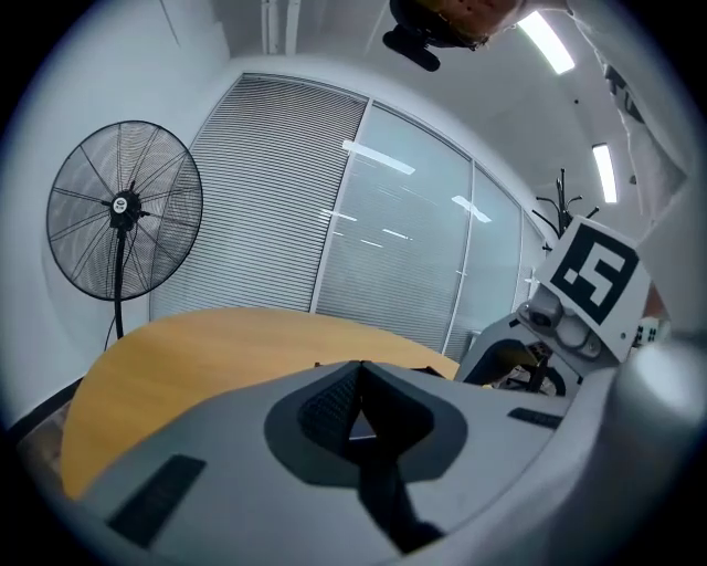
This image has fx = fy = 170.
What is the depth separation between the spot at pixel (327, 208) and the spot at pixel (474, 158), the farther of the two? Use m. roughly 0.288 m
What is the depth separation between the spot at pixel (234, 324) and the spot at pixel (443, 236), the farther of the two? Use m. roughly 0.702 m
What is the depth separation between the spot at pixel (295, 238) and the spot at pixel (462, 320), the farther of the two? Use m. roughly 0.395 m
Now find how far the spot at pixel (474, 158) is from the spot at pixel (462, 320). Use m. roughly 1.559 m
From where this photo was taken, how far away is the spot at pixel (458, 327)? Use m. roughly 1.276 m
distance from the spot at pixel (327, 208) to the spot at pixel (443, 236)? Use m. roughly 0.866 m
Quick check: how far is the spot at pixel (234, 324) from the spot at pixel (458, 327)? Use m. roughly 1.539 m
